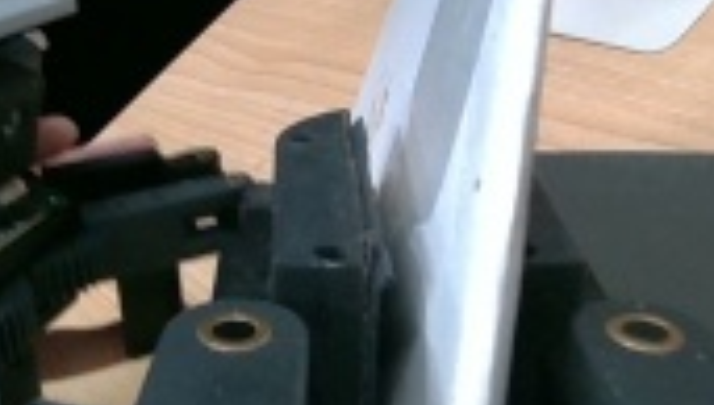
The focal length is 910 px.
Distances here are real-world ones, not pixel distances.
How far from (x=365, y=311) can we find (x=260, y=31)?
1.420 feet

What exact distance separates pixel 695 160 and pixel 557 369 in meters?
0.185

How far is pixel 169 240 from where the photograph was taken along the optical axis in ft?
0.771

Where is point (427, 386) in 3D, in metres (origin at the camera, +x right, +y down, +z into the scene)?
(0.005, 0.014, 0.073)

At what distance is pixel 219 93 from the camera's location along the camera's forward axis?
46.9cm

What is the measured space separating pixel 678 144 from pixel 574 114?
0.142 ft

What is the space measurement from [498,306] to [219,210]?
7.09 inches

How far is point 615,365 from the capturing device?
6.9cm

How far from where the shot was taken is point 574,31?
335 millimetres

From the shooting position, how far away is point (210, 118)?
1.495 ft

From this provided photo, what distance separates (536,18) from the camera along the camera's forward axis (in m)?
0.077

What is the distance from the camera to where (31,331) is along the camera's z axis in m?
0.198

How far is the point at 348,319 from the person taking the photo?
0.078m

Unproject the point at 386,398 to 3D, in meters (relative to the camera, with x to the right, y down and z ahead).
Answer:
(0.002, 0.017, 0.082)

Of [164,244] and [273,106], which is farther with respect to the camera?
[273,106]

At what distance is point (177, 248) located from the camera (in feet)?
0.775

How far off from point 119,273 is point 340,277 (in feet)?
0.531

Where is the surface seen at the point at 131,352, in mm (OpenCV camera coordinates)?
(-63, 41, 252)
